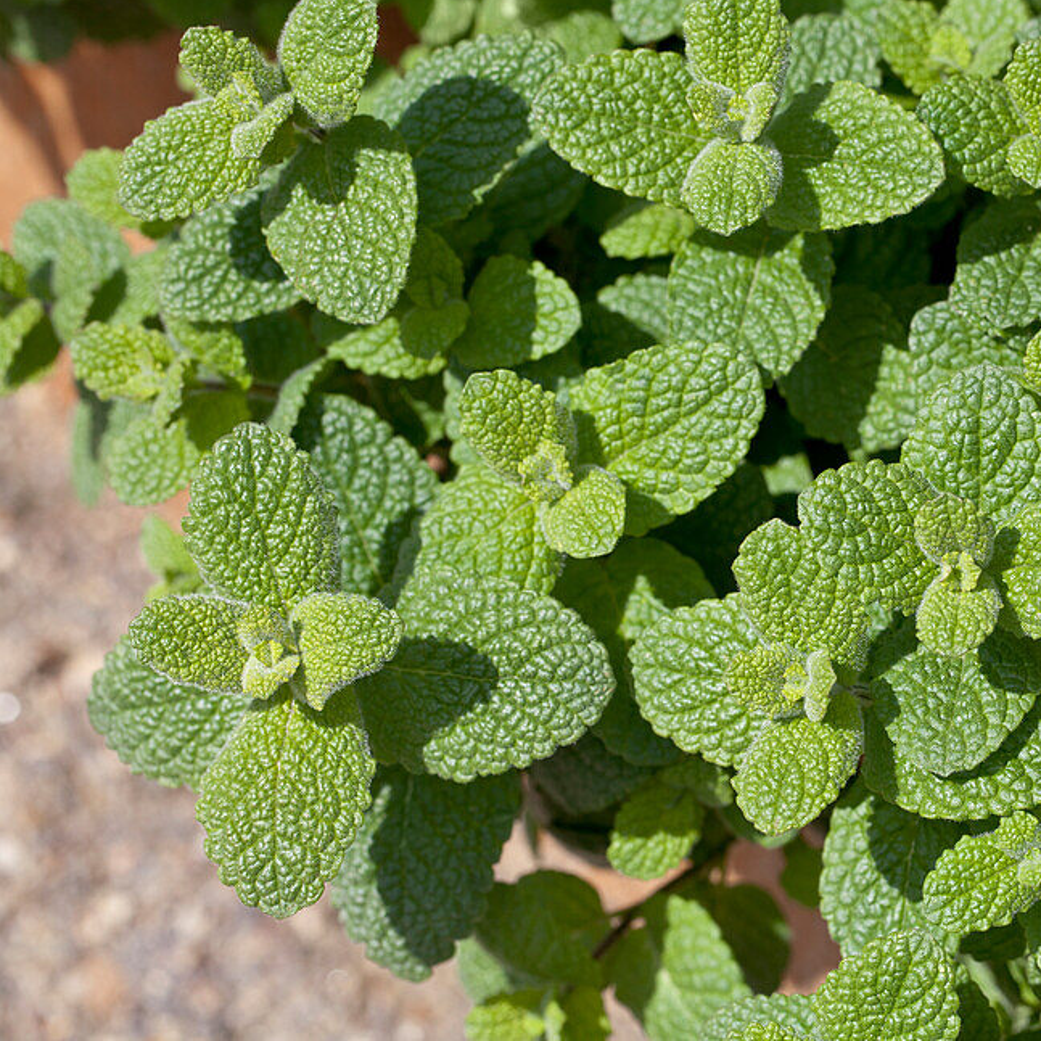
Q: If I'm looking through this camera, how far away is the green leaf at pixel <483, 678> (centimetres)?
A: 28.2 centimeters
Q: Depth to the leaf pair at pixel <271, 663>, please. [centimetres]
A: 27.7 centimeters
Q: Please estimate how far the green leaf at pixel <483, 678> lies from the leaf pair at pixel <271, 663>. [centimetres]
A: 2.7 centimeters
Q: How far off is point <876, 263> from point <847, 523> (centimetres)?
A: 6.3 centimeters
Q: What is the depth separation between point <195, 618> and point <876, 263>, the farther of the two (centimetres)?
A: 4.9 centimeters
